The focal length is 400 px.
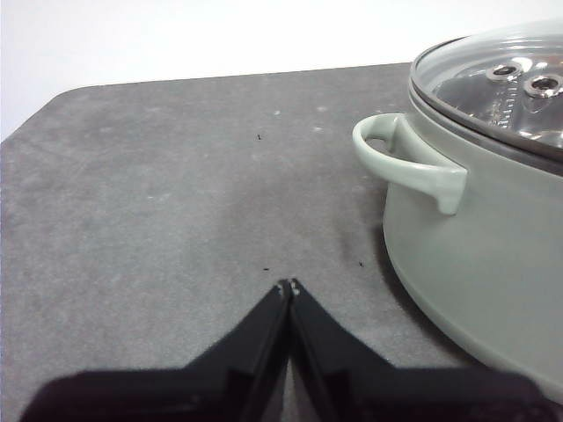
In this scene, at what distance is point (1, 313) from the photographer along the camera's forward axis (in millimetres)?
285

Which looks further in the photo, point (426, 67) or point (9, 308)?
point (9, 308)

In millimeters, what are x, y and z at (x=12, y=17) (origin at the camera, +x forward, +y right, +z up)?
(656, -455, 322)

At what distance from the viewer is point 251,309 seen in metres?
0.276

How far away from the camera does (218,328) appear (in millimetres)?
264

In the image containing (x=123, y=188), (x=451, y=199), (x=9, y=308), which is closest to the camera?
(x=451, y=199)

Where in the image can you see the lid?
(493, 83)

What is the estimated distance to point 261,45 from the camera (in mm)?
717

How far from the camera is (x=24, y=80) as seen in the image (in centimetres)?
71.3

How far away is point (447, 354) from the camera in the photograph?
24.0 cm

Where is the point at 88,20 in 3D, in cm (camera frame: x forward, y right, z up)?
(67.3, -33.5, 32.1)

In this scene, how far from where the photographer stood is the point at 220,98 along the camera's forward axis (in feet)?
2.073

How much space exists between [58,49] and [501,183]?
764 millimetres

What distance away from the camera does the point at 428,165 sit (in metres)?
0.182

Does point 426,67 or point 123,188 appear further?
point 123,188

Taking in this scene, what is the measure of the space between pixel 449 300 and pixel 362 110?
1.297 feet

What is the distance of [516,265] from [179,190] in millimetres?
320

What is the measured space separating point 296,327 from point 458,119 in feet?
0.437
